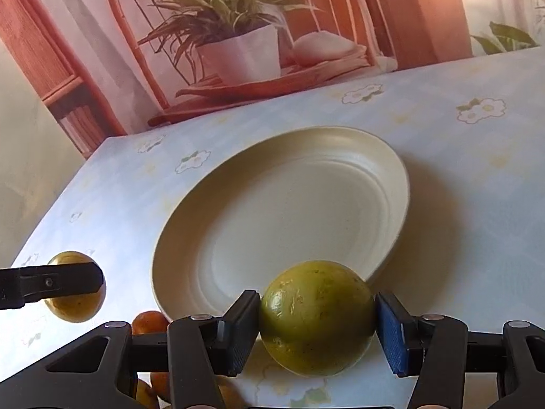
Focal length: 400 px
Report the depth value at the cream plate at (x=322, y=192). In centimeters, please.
Around 29.7 centimeters.
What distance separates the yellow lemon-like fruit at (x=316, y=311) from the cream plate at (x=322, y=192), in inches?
Around 7.2 inches.
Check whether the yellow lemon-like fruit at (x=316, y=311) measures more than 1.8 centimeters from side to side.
Yes.
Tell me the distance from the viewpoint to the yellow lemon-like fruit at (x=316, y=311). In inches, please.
Around 4.7 inches.
